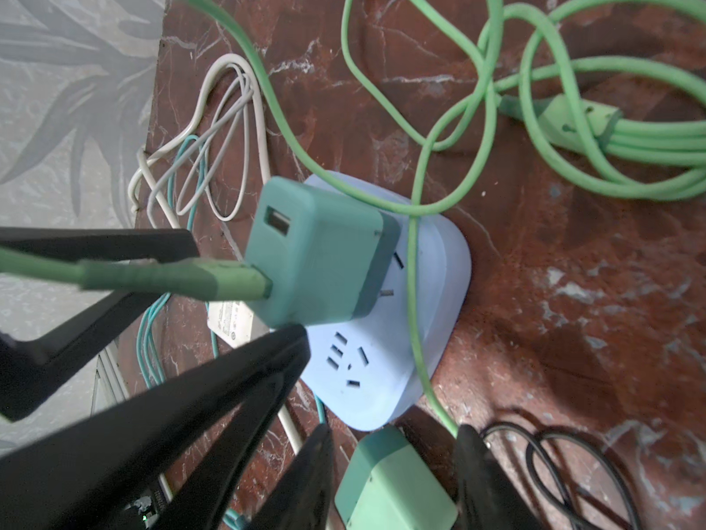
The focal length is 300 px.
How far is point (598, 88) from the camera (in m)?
0.105
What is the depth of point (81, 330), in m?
0.108
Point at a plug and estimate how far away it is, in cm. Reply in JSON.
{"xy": [322, 241], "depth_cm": 8.6}
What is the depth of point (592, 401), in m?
0.106
